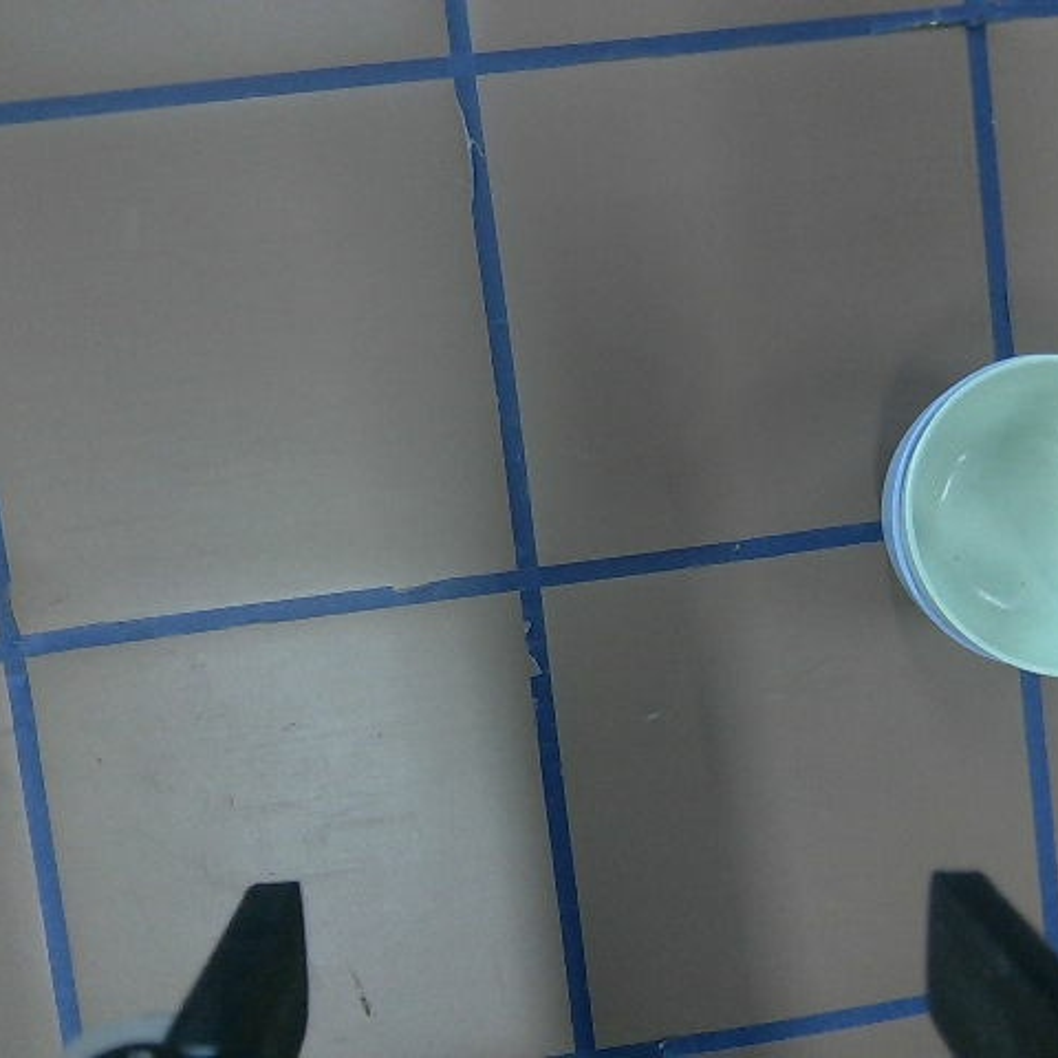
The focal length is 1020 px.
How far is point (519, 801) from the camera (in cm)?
48.9
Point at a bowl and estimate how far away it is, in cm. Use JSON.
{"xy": [1050, 530], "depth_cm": 48.4}
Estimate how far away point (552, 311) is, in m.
0.48
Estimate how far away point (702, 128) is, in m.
0.48
